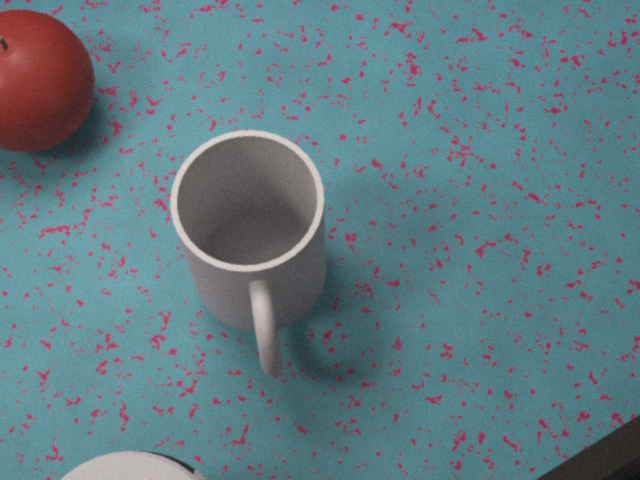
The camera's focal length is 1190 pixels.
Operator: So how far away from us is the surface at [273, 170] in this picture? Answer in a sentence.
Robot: The surface at [273, 170] lies at roughly 59.9 centimetres from the camera.
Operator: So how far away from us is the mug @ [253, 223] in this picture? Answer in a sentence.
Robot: The mug @ [253, 223] lies at roughly 64.7 centimetres from the camera.
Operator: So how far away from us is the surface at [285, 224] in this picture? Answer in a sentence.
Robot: The surface at [285, 224] lies at roughly 64.7 centimetres from the camera.
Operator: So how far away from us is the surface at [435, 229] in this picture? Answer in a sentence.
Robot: The surface at [435, 229] lies at roughly 64.9 centimetres from the camera.
